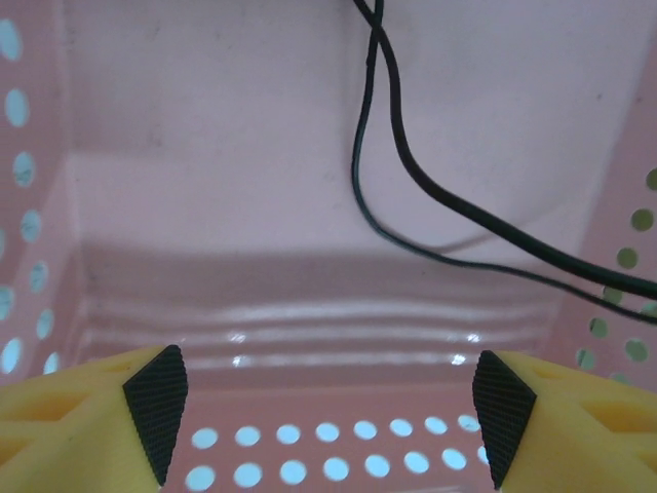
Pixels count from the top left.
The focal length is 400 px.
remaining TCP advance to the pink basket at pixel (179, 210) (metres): 0.047
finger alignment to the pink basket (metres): left: 0.049, up: 0.020
